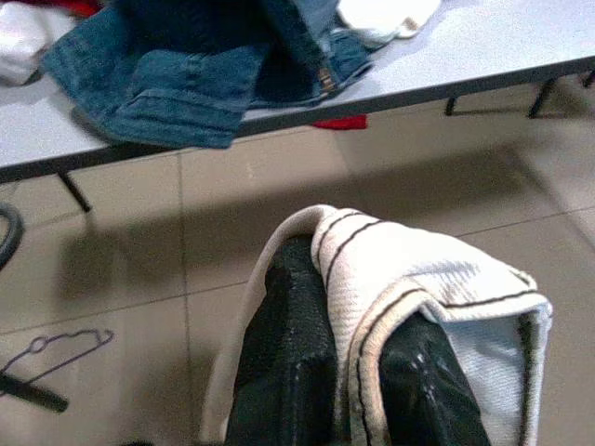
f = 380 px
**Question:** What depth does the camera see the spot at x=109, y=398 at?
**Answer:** 818 mm

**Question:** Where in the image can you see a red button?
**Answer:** This image doesn't seem to have a red button in it.

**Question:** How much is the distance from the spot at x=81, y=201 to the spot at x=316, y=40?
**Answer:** 1022 mm

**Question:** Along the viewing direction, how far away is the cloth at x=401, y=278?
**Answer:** 67 mm

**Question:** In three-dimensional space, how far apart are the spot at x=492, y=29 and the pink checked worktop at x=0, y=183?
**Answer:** I don't see the pink checked worktop anywhere in the frame.

